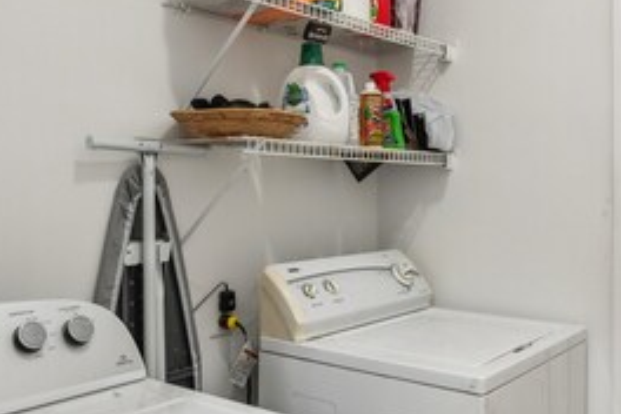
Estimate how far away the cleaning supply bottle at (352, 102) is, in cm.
206.8
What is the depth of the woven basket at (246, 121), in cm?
168.9
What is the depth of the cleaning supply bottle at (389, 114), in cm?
221.1
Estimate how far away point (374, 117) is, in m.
2.15
